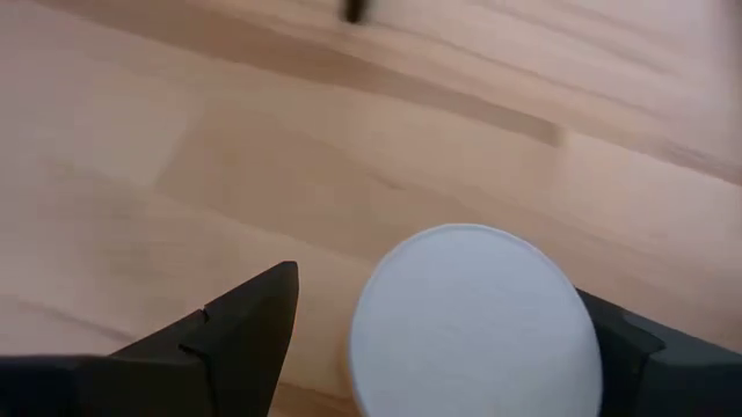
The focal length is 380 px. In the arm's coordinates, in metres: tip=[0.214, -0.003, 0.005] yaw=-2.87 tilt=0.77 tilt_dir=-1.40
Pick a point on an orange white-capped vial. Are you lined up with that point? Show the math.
Orange white-capped vial: pixel (475, 319)
Going straight down, the gripper lands at: (405, 274)
Error right in the picture ≈ 0.006 m
Error up in the picture ≈ -0.017 m
Picture right, in the arm's axes = (cos(yaw), sin(yaw)) = (cos(-2.87), sin(-2.87)) = (-0.963, -0.268)
Picture up, in the arm's axes = (-sin(yaw), cos(yaw)) = (0.268, -0.963)
Move = error right * picture right + error up * picture up = 0.006 * (-0.963, -0.268) + (-0.017) * (0.268, -0.963) = (-0.010, 0.015) m
Target = tip + move = (0.214, -0.003) + (-0.010, 0.015) = (0.204, 0.012) m
Distance to move = sqrt((-0.010)^2 + 0.015^2) = 0.018 m
Lined up (within 0.02 m)? 0.018 < 0.02, so yes
